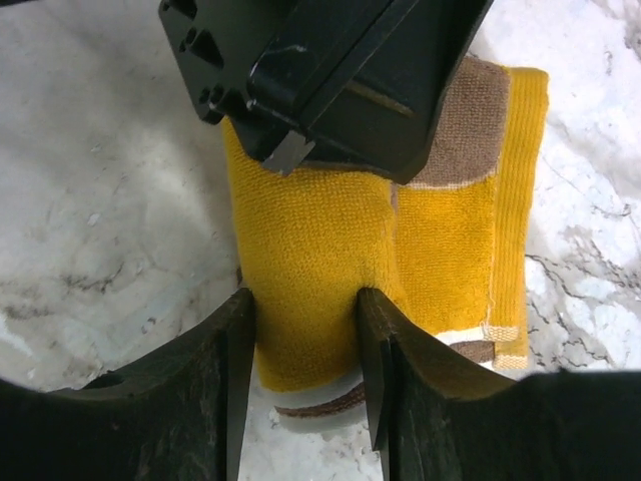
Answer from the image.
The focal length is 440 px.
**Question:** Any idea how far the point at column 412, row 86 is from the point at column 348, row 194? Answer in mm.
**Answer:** approx. 36 mm

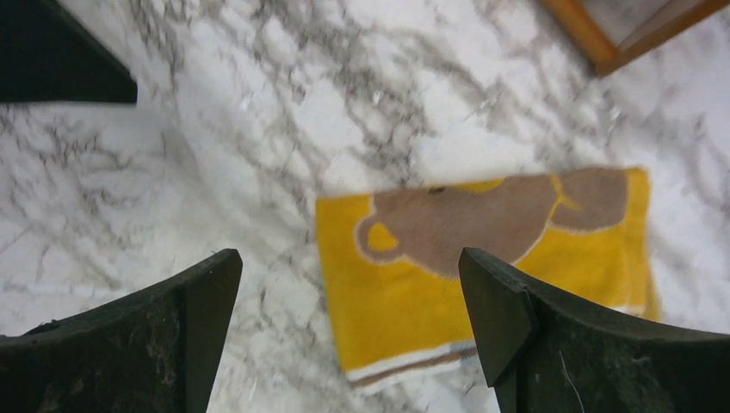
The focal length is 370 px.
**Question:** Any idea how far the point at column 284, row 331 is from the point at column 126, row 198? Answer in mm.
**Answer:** approx. 144 mm

